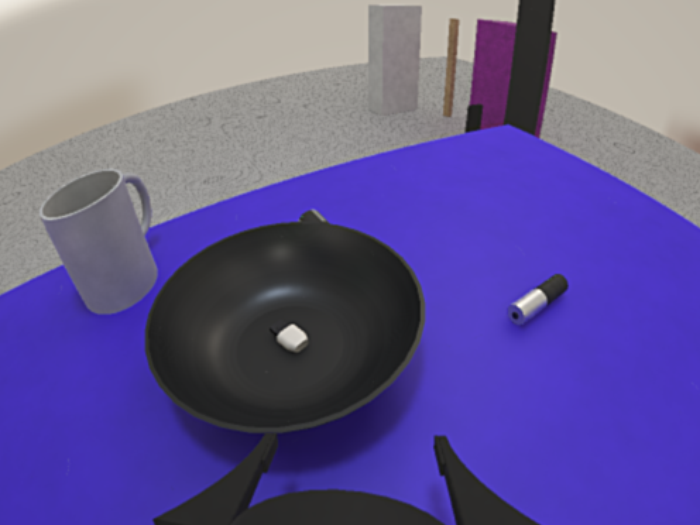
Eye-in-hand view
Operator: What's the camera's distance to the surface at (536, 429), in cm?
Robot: It's roughly 21.9 centimeters from the lens.
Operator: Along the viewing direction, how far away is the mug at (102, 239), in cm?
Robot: 27.8 centimeters or so.
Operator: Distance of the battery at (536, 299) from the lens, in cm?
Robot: Its depth is about 28.7 centimeters.
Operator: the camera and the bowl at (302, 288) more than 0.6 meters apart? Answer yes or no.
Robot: No
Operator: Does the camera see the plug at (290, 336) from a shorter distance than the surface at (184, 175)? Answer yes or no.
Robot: Yes
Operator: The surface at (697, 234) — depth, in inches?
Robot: The camera is 15.2 inches from the surface at (697, 234).
